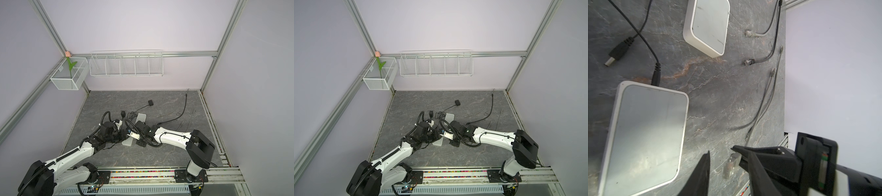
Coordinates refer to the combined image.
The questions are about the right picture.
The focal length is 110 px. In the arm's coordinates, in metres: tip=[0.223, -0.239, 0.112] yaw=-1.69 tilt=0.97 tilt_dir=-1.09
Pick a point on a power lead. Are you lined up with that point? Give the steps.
Power lead: pixel (656, 73)
Where the gripper would land, going straight down: (679, 140)
Gap right in the image ≈ -0.025 m
Gap up in the image ≈ 0.077 m
Image right, in the arm's axes = (cos(yaw), sin(yaw)) = (cos(-1.69), sin(-1.69)) = (-0.119, -0.993)
Image up, in the arm's axes = (-sin(yaw), cos(yaw)) = (0.993, -0.119)
Move = gap right × image right + gap up × image up = -0.025 × (-0.119, -0.993) + 0.077 × (0.993, -0.119) = (0.079, 0.016) m
New position = tip + move = (0.223, -0.239) + (0.079, 0.016) = (0.302, -0.223) m
Distance to move = √(0.079² + 0.016²) = 0.081 m
Lined up (within 0.02 m)? 0.081 ≥ 0.02, so no
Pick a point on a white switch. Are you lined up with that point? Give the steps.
White switch: pixel (643, 136)
Where the gripper would land, going straight down: (679, 140)
Gap right in the image ≈ -0.038 m
Gap up in the image ≈ 0.014 m
Image right, in the arm's axes = (cos(yaw), sin(yaw)) = (cos(-1.69), sin(-1.69)) = (-0.119, -0.993)
Image up, in the arm's axes = (-sin(yaw), cos(yaw)) = (0.993, -0.119)
Move = gap right × image right + gap up × image up = -0.038 × (-0.119, -0.993) + 0.014 × (0.993, -0.119) = (0.018, 0.036) m
New position = tip + move = (0.223, -0.239) + (0.018, 0.036) = (0.241, -0.203) m
Distance to move = √(0.018² + 0.036²) = 0.040 m
Lined up (within 0.02 m)? 0.040 ≥ 0.02, so no
